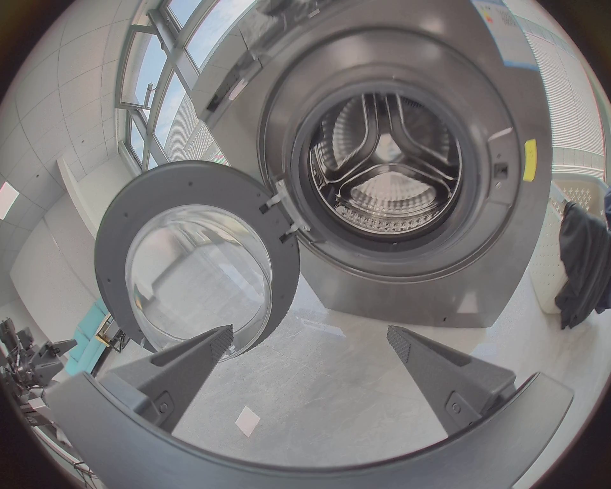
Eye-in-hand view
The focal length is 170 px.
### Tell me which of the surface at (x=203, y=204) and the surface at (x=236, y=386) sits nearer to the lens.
Should be the surface at (x=203, y=204).

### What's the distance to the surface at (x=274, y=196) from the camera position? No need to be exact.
Around 332 mm.

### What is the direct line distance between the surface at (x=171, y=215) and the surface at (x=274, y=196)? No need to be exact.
It's about 198 mm.

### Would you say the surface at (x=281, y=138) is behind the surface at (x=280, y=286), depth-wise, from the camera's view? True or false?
False

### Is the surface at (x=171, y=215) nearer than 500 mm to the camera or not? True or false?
True

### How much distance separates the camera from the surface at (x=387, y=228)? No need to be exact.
Roughly 394 mm from the viewpoint.

